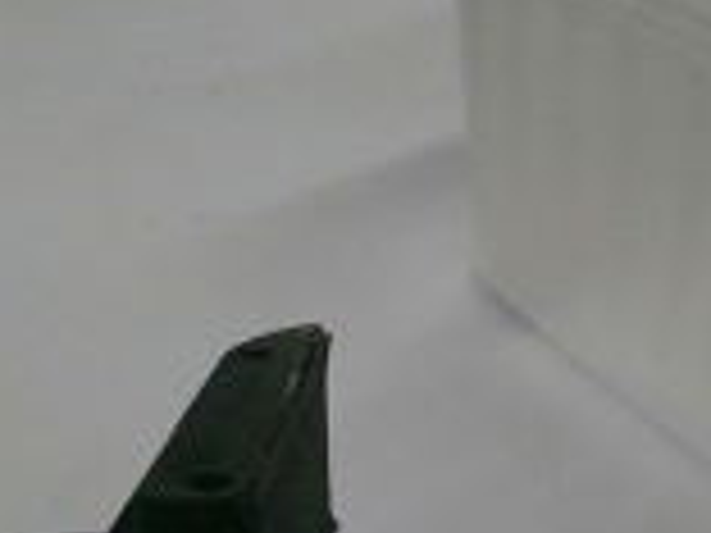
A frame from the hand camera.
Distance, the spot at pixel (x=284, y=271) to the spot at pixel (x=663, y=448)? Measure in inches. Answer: 4.1 in
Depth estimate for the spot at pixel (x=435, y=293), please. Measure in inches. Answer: 9.7 in
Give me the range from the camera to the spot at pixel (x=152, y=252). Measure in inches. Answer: 10.3 in
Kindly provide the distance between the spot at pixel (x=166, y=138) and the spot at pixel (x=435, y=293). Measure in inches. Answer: 4.2 in
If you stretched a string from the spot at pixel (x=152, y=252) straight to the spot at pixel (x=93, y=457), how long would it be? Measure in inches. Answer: 2.7 in
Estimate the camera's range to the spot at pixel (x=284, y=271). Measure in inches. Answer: 10.0 in
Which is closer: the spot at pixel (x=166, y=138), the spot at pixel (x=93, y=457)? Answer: The spot at pixel (x=93, y=457)
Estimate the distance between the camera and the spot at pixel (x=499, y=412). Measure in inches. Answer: 8.4 in
